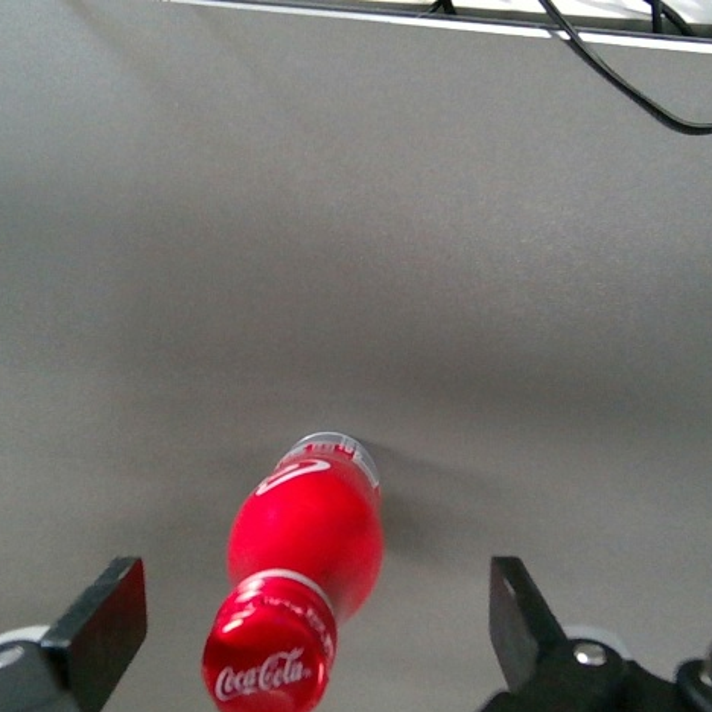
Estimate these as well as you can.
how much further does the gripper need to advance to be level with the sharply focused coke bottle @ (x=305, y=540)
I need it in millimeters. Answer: 6 mm
